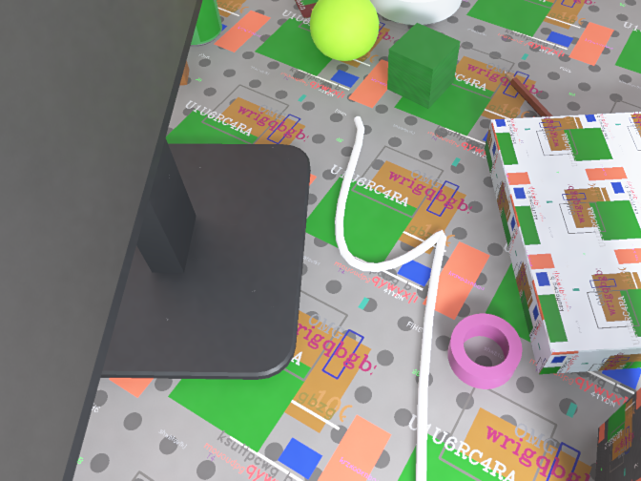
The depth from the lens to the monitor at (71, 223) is 28 centimetres.
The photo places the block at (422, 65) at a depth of 54 centimetres.
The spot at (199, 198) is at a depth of 52 centimetres.
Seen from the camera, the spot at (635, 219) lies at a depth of 44 centimetres.
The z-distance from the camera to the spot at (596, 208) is 45 centimetres.
